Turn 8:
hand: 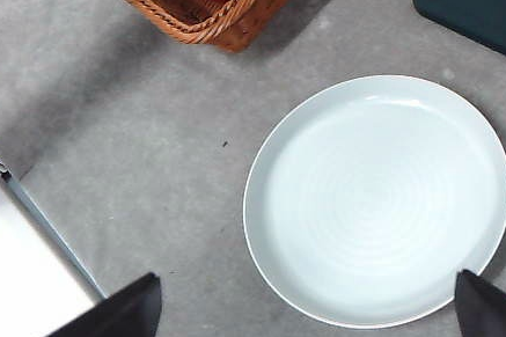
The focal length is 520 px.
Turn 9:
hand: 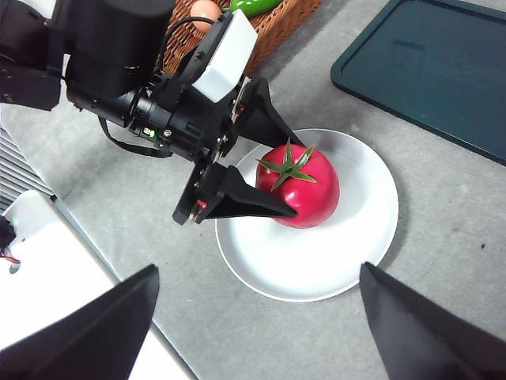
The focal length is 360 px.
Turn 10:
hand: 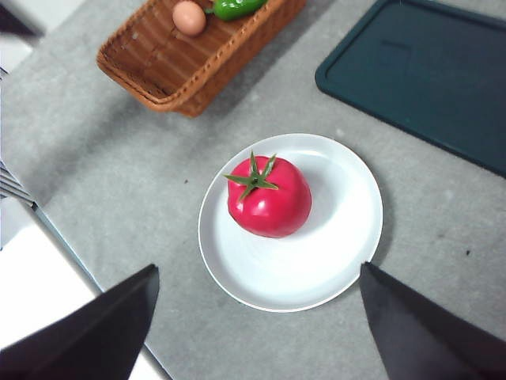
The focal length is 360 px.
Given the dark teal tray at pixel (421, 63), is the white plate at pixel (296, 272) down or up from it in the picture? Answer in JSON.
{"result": "down"}
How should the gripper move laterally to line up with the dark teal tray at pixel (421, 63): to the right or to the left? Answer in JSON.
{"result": "right"}
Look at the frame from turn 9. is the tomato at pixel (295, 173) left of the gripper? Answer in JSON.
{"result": false}
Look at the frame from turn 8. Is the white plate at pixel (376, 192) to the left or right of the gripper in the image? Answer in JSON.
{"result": "right"}
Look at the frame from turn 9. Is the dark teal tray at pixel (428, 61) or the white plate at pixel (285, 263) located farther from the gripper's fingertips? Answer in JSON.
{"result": "dark teal tray"}
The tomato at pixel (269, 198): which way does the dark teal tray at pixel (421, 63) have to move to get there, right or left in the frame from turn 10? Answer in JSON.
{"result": "left"}
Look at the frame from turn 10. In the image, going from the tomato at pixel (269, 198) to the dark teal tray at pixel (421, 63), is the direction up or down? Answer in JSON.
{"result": "up"}
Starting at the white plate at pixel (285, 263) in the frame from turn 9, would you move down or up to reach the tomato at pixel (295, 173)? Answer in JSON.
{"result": "up"}
